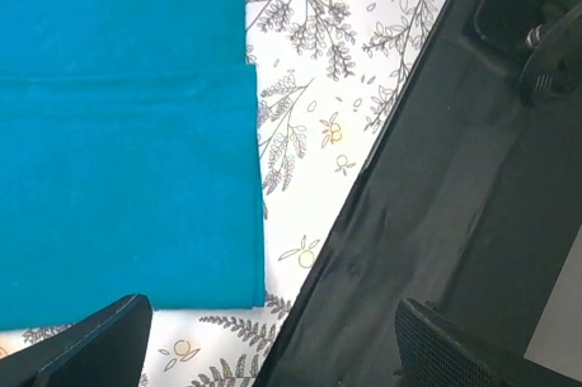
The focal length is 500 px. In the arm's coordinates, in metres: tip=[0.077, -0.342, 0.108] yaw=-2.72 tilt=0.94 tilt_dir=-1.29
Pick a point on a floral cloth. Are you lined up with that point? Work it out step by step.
Floral cloth: pixel (341, 13)
Spot straight below the gripper: (238, 297)
Error right in the picture ≈ 0.051 m
Error up in the picture ≈ 0.143 m
Picture right, in the arm's axes = (cos(yaw), sin(yaw)) = (cos(-2.72), sin(-2.72)) = (-0.912, -0.409)
Picture up, in the arm's axes = (-sin(yaw), cos(yaw)) = (0.409, -0.912)
Move = error right × picture right + error up × picture up = 0.051 × (-0.912, -0.409) + 0.143 × (0.409, -0.912) = (0.012, -0.151) m
Goal = tip + move = (0.077, -0.342) + (0.012, -0.151) = (0.089, -0.493) m
Distance to move = √(0.012² + (-0.151)²) = 0.151 m
Lined up (within 0.02 m)? 0.151 ≥ 0.02, so no
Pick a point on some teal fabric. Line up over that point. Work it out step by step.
Teal fabric: pixel (67, 144)
Spot straight below the gripper: (238, 297)
Error right in the picture ≈ -0.078 m
Error up in the picture ≈ 0.070 m
Picture right, in the arm's axes = (cos(yaw), sin(yaw)) = (cos(-2.72), sin(-2.72)) = (-0.912, -0.409)
Picture up, in the arm's axes = (-sin(yaw), cos(yaw)) = (0.409, -0.912)
Move = error right × picture right + error up × picture up = -0.078 × (-0.912, -0.409) + 0.070 × (0.409, -0.912) = (0.100, -0.032) m
Goal = tip + move = (0.077, -0.342) + (0.100, -0.032) = (0.177, -0.374) m
Distance to move = √(0.100² + (-0.032)²) = 0.105 m
Already lined up (within 0.02 m)? 0.105 ≥ 0.02, so no
